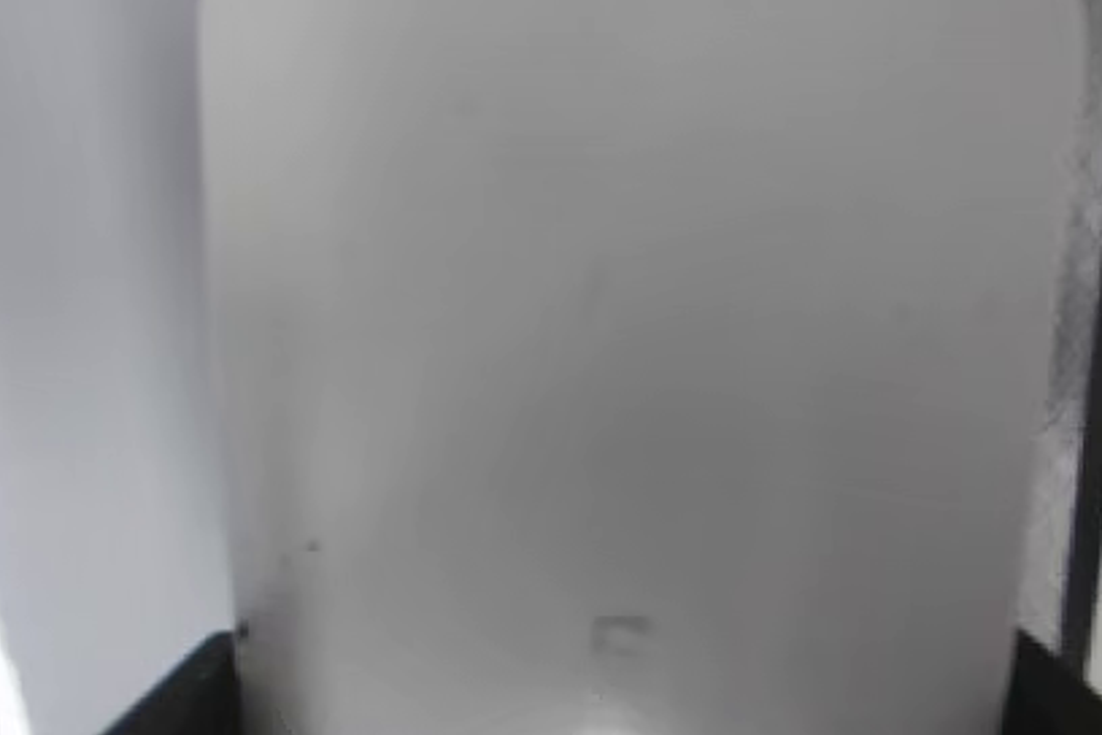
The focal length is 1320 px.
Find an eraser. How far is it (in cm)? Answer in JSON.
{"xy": [630, 460], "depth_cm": 9.2}
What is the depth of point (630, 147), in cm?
8.6
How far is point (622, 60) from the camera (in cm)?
8.4
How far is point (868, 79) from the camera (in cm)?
8.5
